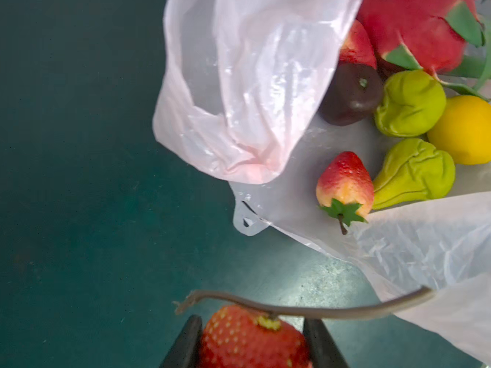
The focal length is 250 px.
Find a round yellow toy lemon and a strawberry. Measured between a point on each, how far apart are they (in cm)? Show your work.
Round yellow toy lemon: pixel (468, 132), depth ≈ 26.8 cm
Strawberry: pixel (343, 187), depth ≈ 22.9 cm
Offset in the image plane ≈ 16.2 cm
Depth offset = 26.8 - 22.9 = 3.9 cm
Total distance = √(offset in the image plane² + depth offset²) = √(16.2² + 3.9²) = 16.7 cm
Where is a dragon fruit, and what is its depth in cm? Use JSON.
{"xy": [417, 16], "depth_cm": 23.6}
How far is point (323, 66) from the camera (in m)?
0.115
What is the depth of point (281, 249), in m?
0.260
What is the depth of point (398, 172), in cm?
25.7
